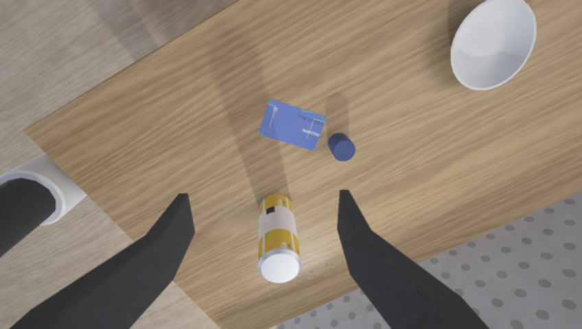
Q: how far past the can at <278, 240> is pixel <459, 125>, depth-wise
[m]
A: 0.086m
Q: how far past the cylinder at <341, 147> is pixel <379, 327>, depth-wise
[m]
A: 0.295m
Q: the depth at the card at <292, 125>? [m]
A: 0.398m
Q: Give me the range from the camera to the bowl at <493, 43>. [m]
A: 0.373m
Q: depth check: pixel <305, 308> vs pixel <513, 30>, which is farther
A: pixel <305, 308>
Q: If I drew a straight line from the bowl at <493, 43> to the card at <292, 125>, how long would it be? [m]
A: 0.290m
